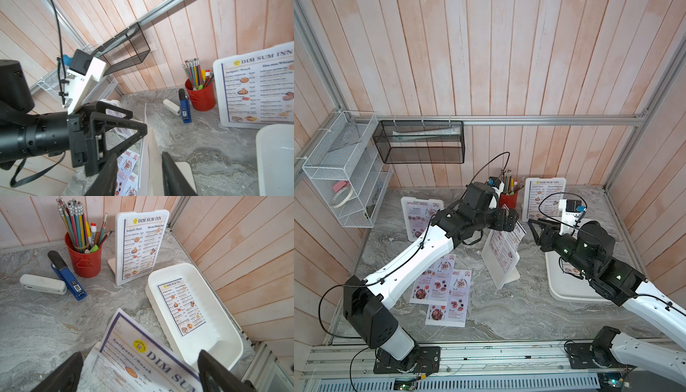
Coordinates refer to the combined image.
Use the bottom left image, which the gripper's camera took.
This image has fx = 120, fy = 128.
Projected onto the approach axis, the distance from the fingertips to the white stapler at (42,284) comes to 8.8 inches.
The gap from the gripper tips to the red pencil cup at (85,263) is around 11.9 inches.
Viewed through the wrist-mounted camera, the menu holder at (141,246) is displaced vertically from the gripper's boresight by 1.3 inches up.
Distance from the claw tips to the blue stapler at (69,279) is estimated at 12.5 inches.
Ignoring sideways offset, the menu holder at (141,246) is ahead of the fingertips along the approach axis by 12.0 inches.
